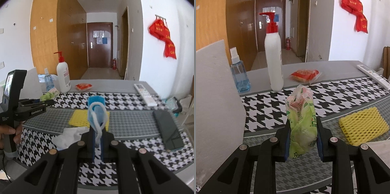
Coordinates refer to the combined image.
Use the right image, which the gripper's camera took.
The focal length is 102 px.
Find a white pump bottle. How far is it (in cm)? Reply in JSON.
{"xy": [273, 61], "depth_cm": 21.4}
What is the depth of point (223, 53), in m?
0.10
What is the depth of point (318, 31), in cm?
136.4
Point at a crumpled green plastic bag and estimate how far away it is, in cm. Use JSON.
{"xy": [301, 119], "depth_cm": 9.8}
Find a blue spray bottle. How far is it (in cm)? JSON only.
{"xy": [239, 74], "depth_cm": 23.3}
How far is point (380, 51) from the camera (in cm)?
146.6
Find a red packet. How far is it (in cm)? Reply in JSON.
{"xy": [305, 76], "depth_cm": 29.2}
